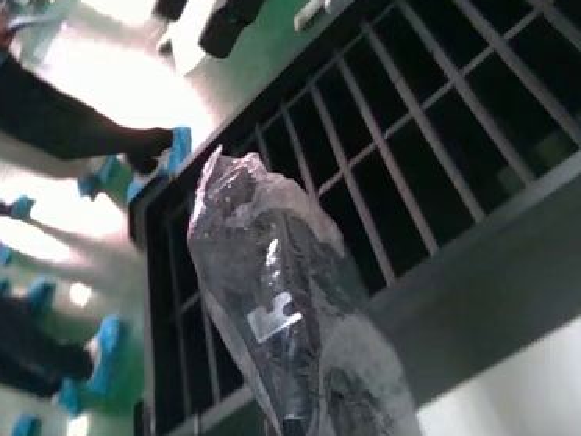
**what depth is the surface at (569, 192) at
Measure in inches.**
roughly 14.5 inches

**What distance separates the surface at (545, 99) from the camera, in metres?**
roughly 0.419 metres

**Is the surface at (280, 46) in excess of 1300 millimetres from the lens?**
yes

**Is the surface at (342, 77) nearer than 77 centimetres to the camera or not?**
yes

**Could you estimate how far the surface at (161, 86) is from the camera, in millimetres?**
roughly 2877 millimetres

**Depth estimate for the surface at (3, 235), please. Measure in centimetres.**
roughly 359.2 centimetres

